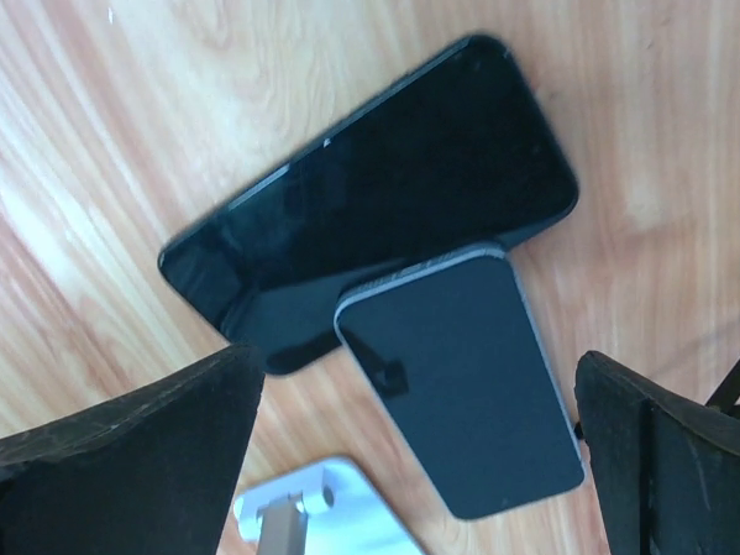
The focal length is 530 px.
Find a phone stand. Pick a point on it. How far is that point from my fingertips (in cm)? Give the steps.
Where the fingertips would meet: pixel (415, 358), depth: about 14.9 cm
Phone stand: pixel (339, 544), depth: about 27.5 cm
Ahead = object depth - fingertip depth = 27.5 - 14.9 = 12.6 cm
Right of the fingertips: about -4.5 cm
Down from the fingertips: about 11.2 cm
Straight-line distance = sqrt(ahead^2 + right^2 + down^2) = sqrt(12.6^2 + (-4.5)^2 + 11.2^2) = 17.4 cm
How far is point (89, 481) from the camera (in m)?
0.077
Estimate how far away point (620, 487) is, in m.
0.111
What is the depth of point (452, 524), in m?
0.286
